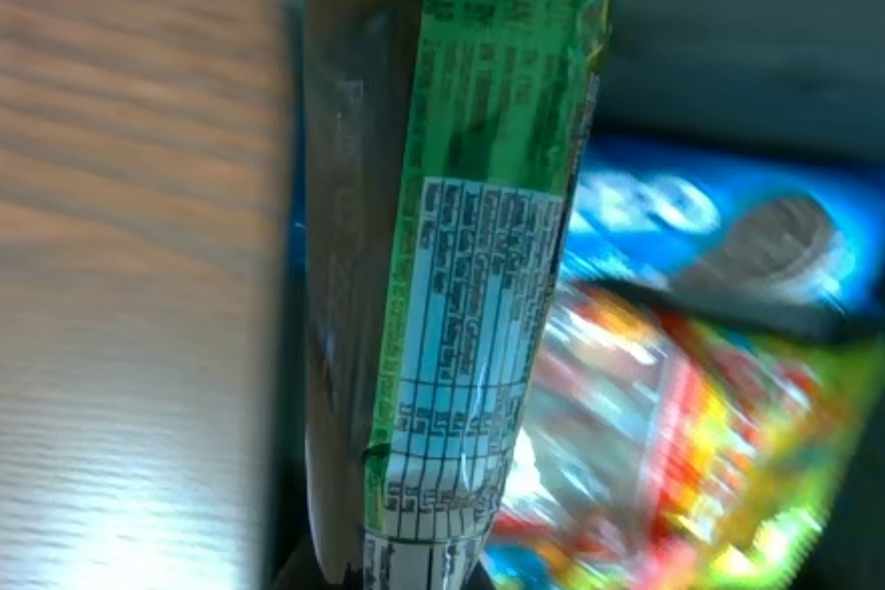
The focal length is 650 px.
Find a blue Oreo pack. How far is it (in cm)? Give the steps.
Location: (697, 217)
Edges: (742, 294), (755, 160)
Size in the image = √((755 − 742)² + (294 − 160)²) = 135 px
Physical size ≈ 3.8 cm
Depth = focal length × physical size / size in the image = 650 × 3.8 / 135 = 18.3 cm
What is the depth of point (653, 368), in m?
0.195
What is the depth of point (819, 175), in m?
0.183
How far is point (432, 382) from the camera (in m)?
0.062
